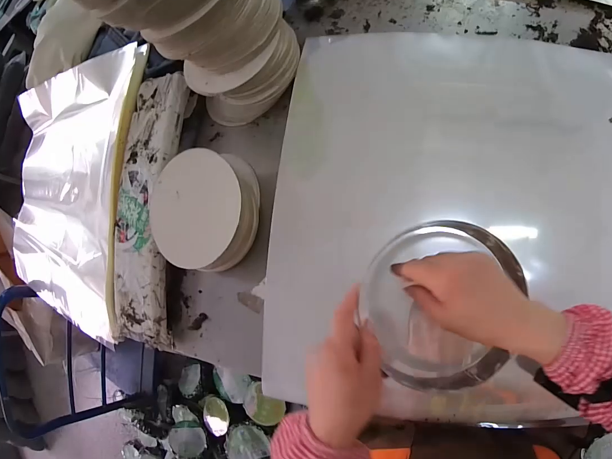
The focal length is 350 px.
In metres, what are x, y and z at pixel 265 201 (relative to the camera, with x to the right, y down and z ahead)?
(-0.057, -0.037, 0.481)

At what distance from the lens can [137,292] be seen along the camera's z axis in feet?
1.61

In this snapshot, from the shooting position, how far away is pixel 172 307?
530 millimetres

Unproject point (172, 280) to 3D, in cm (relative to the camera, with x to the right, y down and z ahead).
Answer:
(-22.3, 8.4, 53.4)

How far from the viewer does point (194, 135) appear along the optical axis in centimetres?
55.8

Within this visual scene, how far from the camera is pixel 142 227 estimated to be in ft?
1.62

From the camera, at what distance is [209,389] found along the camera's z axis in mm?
1194

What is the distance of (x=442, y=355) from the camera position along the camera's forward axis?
1.422ft

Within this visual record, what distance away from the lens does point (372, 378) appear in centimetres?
28.3

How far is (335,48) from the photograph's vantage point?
508mm

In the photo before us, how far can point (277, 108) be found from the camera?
1.657ft

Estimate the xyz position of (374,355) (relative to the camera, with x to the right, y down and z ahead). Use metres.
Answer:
(0.058, 0.116, 0.298)
